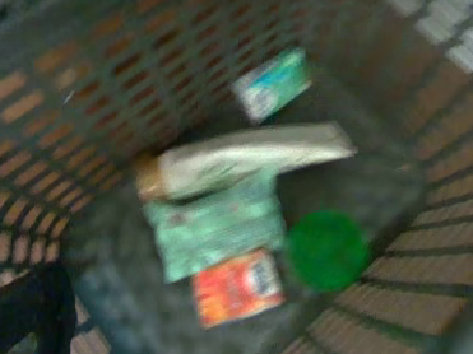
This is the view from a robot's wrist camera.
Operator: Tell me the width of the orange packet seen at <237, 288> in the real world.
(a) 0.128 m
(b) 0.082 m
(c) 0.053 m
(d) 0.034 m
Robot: c
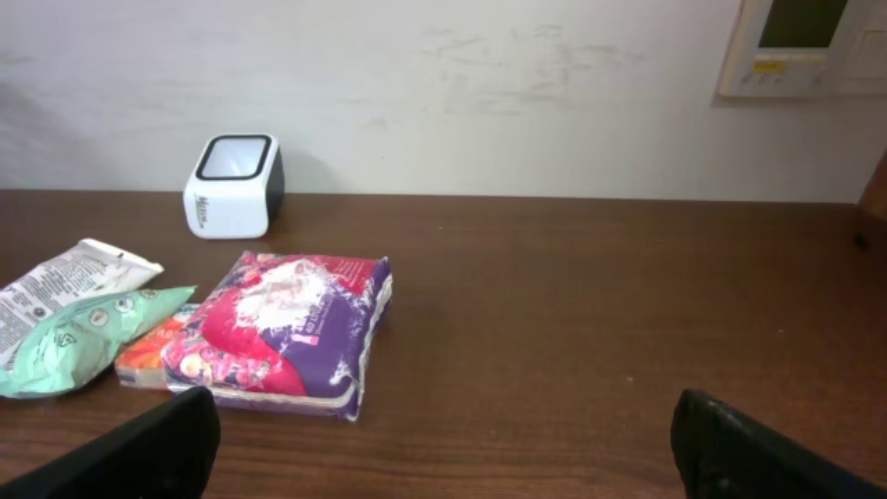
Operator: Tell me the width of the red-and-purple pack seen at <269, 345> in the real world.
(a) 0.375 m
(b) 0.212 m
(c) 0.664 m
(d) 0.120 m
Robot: d
